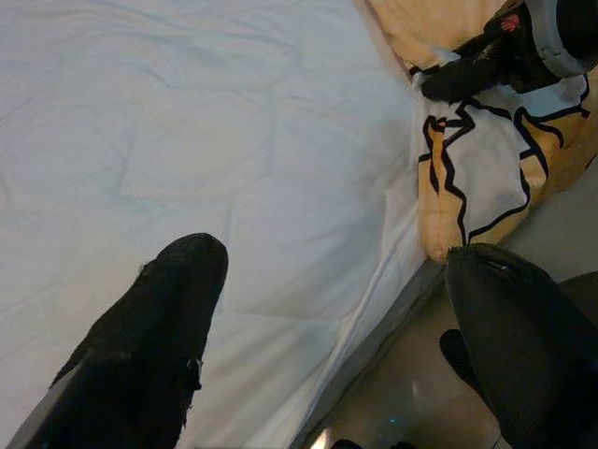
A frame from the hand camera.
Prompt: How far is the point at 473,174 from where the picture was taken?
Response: 12.4 in

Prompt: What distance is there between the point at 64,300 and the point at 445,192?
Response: 11.6 in

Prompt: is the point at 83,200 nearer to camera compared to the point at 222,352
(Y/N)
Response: N

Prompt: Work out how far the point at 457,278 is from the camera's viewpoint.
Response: 3.7 in

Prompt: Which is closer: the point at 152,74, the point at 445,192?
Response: the point at 445,192

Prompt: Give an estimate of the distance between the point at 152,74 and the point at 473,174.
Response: 12.2 in

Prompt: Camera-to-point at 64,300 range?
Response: 10.6 in

